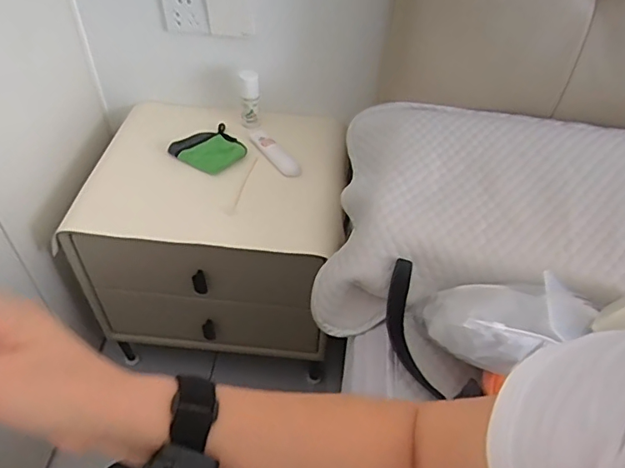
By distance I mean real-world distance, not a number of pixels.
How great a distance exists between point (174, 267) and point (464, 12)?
663mm

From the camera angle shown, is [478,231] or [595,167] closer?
[478,231]

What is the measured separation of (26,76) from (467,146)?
85.5 cm

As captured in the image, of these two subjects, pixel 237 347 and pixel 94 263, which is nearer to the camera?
pixel 94 263

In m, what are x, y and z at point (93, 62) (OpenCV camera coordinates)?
(-0.461, -0.361, 1.061)

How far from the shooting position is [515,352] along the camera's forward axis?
1.660 ft

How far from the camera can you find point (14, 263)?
2.825ft

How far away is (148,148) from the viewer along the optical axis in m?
0.994

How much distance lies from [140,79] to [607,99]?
0.977 metres

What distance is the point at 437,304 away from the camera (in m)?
0.617

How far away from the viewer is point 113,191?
0.909m

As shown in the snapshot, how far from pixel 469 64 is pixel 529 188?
351 mm

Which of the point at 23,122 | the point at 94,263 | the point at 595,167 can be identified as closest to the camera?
the point at 595,167

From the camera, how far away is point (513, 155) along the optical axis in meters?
0.786

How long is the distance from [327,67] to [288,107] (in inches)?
5.28

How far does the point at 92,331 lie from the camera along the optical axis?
1.064m

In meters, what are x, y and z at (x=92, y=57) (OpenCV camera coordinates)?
(-0.460, -0.370, 1.051)

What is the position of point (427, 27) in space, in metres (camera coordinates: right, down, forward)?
(0.205, -0.366, 0.895)

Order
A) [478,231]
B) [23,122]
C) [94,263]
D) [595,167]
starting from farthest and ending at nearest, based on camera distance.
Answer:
[23,122]
[94,263]
[595,167]
[478,231]

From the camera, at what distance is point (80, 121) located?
1102mm

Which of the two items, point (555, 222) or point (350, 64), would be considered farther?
point (350, 64)

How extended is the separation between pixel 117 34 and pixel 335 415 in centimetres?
96.2

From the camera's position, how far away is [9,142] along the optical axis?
102.4 centimetres
